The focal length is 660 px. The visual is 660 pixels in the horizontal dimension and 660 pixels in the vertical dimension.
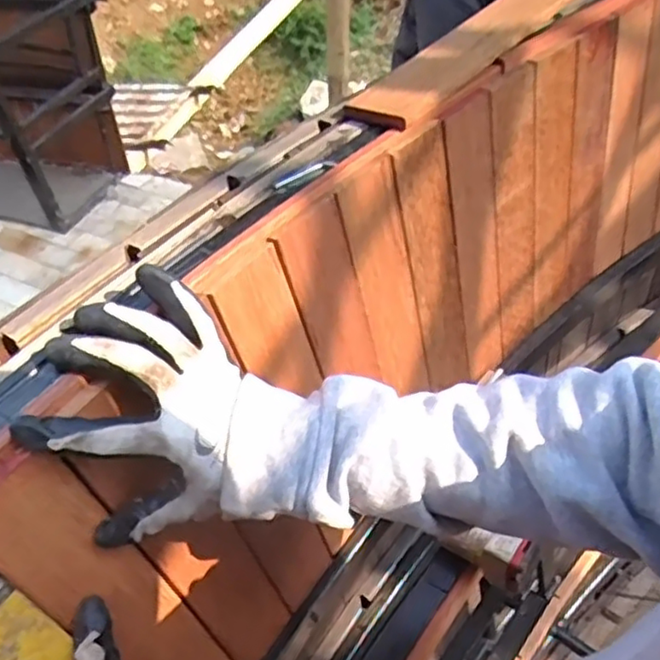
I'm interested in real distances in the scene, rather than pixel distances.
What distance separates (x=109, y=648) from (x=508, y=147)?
55.5cm

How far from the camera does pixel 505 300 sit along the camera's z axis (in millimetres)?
767

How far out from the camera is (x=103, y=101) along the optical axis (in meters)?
2.586

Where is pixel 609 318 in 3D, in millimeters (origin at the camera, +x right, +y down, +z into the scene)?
(459, -18, 1081)

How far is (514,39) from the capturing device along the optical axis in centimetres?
65.1

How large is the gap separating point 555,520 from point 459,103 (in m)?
0.370

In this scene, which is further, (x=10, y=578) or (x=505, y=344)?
(x=505, y=344)

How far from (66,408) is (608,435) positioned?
31.2 cm

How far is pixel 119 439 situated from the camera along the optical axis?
0.367m

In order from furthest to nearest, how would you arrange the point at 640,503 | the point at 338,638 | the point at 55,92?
1. the point at 55,92
2. the point at 338,638
3. the point at 640,503

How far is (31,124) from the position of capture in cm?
255.1

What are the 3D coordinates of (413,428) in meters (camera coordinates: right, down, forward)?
(0.051, 0.061, 0.402)

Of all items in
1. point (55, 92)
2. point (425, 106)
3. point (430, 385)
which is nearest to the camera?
point (425, 106)

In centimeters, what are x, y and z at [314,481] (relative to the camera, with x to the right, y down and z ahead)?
(-0.9, 9.1, 39.3)

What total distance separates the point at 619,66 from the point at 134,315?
622 mm

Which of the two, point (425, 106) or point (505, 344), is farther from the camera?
point (505, 344)

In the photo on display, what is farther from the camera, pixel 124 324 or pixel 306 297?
pixel 306 297

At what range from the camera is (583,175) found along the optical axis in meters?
0.785

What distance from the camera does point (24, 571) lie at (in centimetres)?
37.8

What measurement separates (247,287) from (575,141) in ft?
1.531

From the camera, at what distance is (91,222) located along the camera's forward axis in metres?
2.488

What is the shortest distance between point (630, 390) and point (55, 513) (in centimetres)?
34.6

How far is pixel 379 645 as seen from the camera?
584 millimetres
